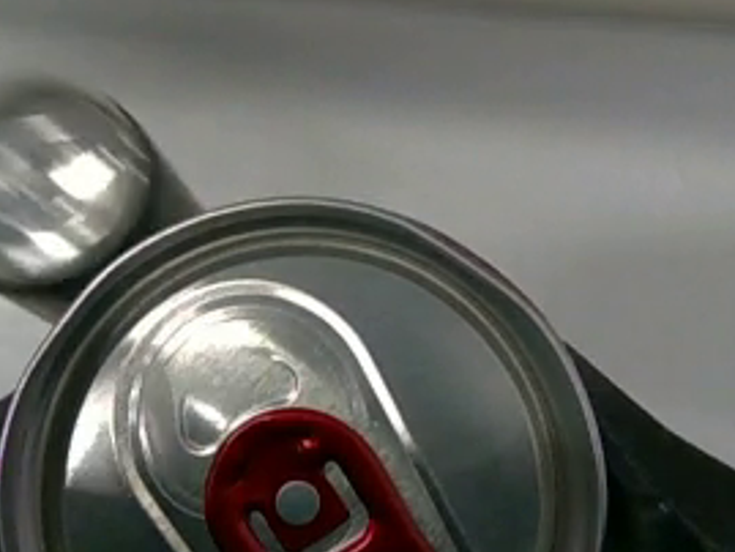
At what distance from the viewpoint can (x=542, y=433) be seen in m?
0.100

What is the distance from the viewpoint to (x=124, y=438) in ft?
0.324

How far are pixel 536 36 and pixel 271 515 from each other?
334 mm

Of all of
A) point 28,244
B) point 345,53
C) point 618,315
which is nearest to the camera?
point 28,244

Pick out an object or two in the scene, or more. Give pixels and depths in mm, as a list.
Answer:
- red-tab can (290, 495): 95 mm

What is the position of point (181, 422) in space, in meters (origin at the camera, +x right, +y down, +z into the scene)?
(-0.017, 0.013, 0.098)

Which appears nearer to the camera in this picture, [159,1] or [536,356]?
[536,356]

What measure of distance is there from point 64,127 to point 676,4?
0.211 m

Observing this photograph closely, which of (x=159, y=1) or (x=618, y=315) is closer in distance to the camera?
(x=618, y=315)

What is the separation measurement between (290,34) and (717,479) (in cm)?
34.0

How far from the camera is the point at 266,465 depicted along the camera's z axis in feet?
0.311

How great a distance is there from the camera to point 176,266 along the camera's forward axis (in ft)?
0.336

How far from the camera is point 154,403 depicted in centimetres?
9.9

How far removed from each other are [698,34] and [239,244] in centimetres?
33.4

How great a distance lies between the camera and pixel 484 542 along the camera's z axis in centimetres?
9.5

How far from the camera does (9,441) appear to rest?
0.099 meters

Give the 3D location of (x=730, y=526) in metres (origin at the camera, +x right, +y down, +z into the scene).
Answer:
(0.028, 0.019, 0.083)

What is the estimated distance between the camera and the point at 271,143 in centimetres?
40.1
